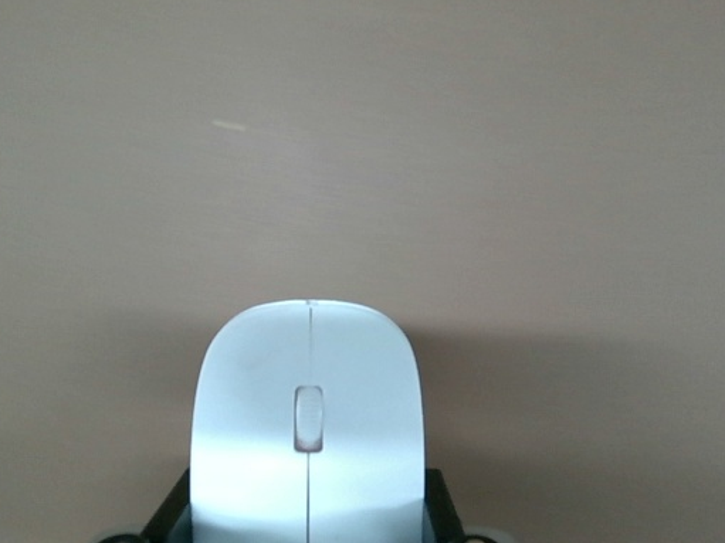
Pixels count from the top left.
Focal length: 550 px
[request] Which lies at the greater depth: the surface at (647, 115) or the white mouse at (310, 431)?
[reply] The surface at (647, 115).
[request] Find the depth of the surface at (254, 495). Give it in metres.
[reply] ~0.133 meters.
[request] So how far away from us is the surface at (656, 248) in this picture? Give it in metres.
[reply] ~0.221 meters.
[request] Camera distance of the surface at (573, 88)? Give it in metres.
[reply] ~0.219 meters.
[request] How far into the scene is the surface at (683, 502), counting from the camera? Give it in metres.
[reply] ~0.223 meters.
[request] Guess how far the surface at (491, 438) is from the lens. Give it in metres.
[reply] ~0.220 meters.
